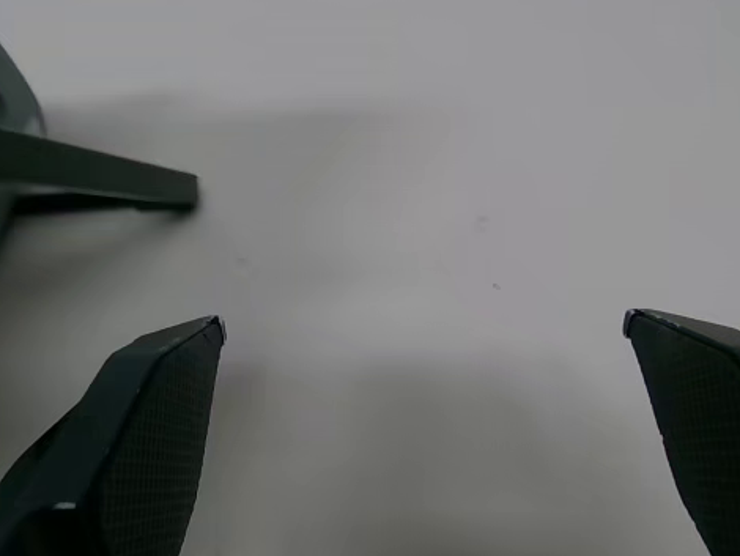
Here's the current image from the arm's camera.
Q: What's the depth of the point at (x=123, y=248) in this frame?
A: Estimated at 16.8 centimeters.
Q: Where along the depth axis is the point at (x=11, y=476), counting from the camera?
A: Approximately 6.2 centimeters.
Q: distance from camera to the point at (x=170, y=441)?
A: It's roughly 7.8 centimeters from the lens.
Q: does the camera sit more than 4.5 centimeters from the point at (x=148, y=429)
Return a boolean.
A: True
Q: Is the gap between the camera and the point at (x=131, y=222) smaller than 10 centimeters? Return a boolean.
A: False
